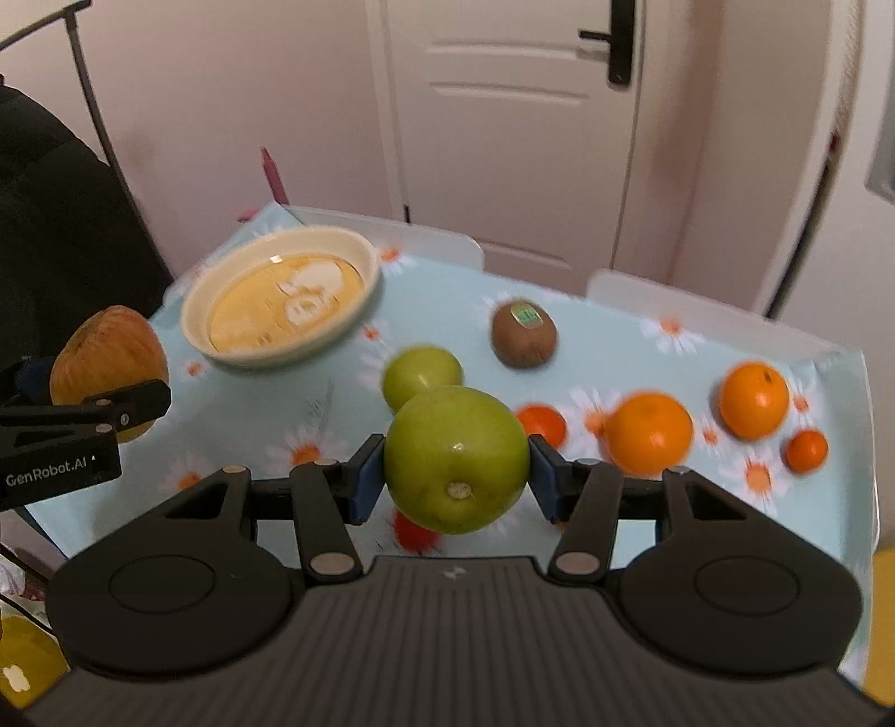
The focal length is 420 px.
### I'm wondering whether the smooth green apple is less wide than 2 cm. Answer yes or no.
no

